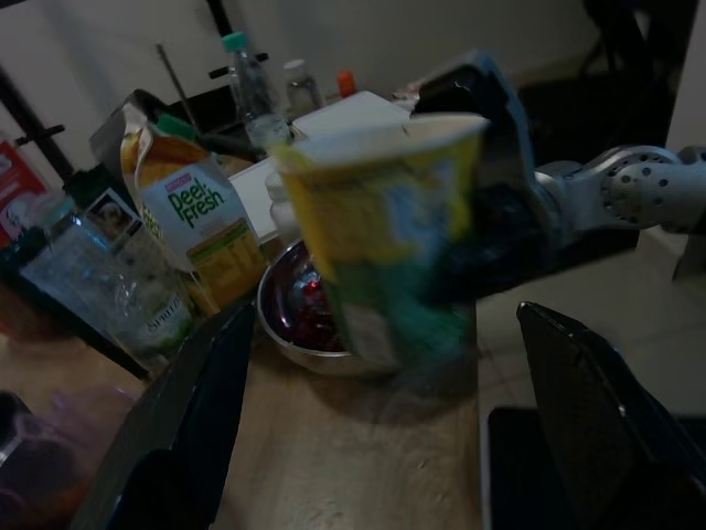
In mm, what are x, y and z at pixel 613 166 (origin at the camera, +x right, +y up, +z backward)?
(181, 69, -303)

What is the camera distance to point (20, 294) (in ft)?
1.199

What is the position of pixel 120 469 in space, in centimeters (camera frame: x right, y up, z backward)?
(-3.2, -2.8, -5.9)

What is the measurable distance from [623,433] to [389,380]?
32.6 centimetres

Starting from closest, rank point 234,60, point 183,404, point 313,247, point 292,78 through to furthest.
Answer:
1. point 183,404
2. point 313,247
3. point 234,60
4. point 292,78

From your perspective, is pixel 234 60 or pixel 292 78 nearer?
pixel 234 60

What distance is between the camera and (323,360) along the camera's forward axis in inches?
13.20

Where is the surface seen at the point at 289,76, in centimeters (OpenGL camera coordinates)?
(-11.4, 33.8, -78.4)

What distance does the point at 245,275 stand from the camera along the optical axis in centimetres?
40.8

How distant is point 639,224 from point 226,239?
0.324m

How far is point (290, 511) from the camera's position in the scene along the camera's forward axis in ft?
1.046

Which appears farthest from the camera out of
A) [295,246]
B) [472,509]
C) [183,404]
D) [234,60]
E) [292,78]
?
[292,78]

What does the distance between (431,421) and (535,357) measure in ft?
0.892

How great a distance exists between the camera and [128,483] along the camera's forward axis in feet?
0.188

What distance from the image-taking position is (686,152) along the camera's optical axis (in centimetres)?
32.2

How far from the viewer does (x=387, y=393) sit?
37.5 centimetres

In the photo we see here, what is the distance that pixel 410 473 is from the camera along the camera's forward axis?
0.321 meters

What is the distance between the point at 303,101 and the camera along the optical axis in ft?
2.607

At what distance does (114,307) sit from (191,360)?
13.79 inches

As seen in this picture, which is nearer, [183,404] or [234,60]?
[183,404]

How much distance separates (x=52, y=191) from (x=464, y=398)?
35.9cm

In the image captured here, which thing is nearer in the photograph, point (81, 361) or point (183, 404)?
point (183, 404)

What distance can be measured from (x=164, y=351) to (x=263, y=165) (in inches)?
13.89
